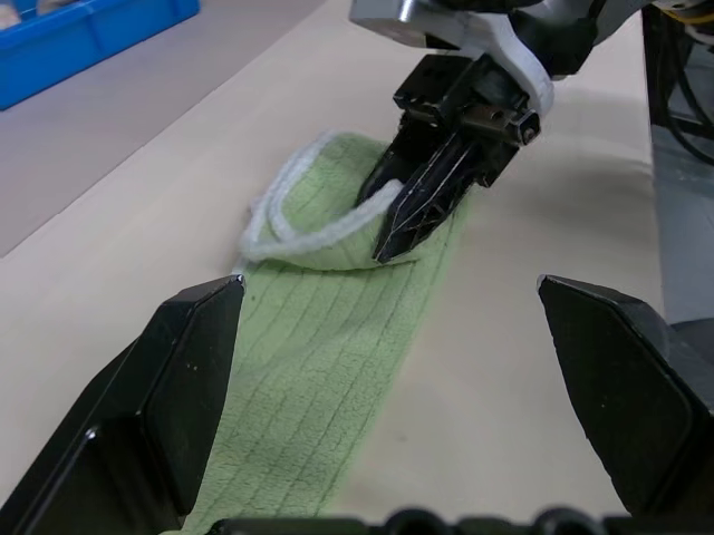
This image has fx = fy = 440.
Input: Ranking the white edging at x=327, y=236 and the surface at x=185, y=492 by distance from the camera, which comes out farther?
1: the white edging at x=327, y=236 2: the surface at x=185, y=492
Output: 1
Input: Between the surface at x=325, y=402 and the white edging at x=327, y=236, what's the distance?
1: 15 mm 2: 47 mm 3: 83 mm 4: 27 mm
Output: 3
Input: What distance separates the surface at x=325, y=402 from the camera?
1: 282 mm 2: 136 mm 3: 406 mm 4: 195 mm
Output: 4
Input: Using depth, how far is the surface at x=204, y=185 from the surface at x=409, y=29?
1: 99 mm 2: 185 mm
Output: 2
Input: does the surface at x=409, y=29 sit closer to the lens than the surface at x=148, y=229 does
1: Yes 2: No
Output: 1
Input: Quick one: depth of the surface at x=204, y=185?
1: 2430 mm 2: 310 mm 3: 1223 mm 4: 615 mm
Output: 2
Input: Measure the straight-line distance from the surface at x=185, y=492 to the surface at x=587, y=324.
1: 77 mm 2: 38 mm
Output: 1
